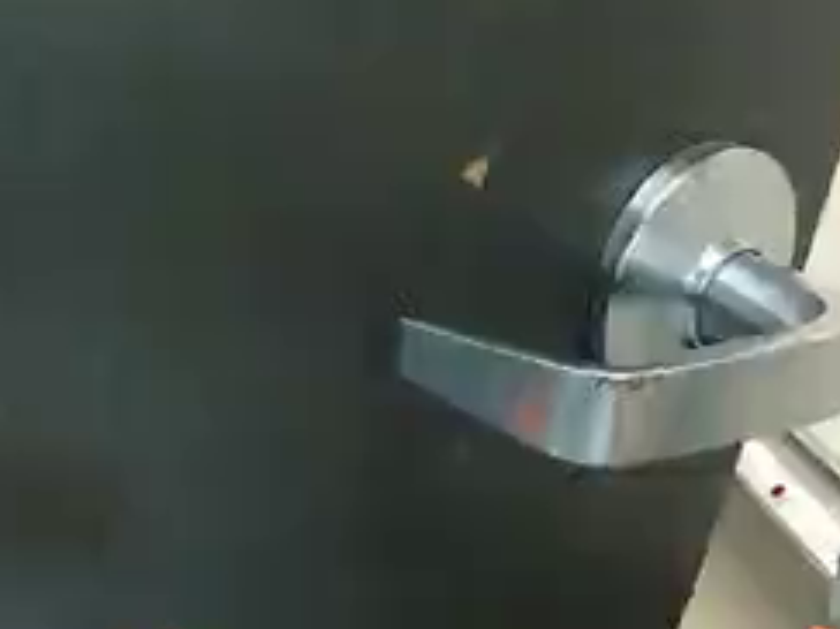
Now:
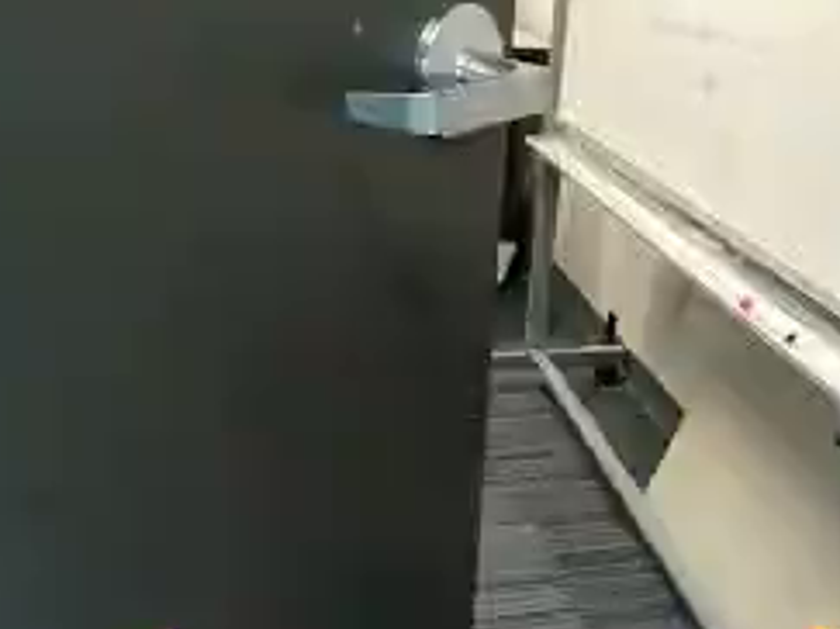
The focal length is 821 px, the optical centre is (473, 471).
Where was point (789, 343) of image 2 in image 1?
[775, 498]
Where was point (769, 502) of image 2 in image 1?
out of view
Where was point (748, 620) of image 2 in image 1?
out of view
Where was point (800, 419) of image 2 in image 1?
[781, 573]
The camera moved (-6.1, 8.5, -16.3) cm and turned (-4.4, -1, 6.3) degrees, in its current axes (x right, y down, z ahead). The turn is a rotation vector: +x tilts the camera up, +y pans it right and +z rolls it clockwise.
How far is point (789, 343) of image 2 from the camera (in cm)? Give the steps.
In image 1: (775, 498)
Lens distortion: small
With the camera's turn undone = (775, 498) rotated by (4.4, 1, -6.3) degrees = (790, 401)
Shift in y = 401 - 343 = 58 px
Pixels from centre = 401 - 471 = -70 px
Depth = (focal length · move down - pixels from centre · move ahead) / shift = (821 · 8.5 - (-70) · (-16.3)) / 58 = (6978.5 - 1141) / 58 = 5837.5 / 58 = 100.6 cm
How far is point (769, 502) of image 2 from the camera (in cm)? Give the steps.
In image 1: out of view, so can't triangulate
Depth by eye ≈ 133.5 cm
